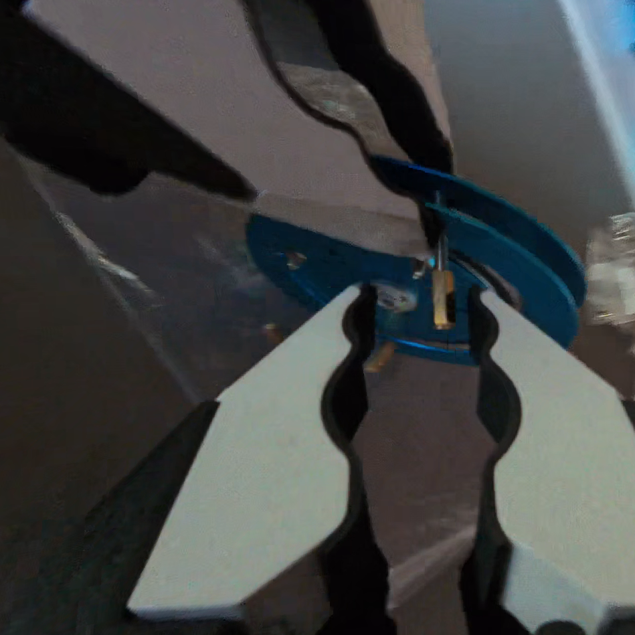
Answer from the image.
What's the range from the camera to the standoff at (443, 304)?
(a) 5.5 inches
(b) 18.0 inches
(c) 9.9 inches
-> a
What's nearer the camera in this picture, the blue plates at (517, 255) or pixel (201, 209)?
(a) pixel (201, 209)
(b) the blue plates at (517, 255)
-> b
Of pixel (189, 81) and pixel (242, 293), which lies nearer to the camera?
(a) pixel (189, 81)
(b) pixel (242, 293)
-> a
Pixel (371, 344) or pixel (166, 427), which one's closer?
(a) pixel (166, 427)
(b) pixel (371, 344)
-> b
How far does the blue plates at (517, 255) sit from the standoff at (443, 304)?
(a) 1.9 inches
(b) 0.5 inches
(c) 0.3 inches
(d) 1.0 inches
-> d
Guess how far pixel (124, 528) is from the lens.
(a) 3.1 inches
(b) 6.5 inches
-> a
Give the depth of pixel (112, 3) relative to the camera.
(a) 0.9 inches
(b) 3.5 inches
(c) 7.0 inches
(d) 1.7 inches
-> b
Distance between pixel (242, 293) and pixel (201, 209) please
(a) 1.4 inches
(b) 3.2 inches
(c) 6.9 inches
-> a
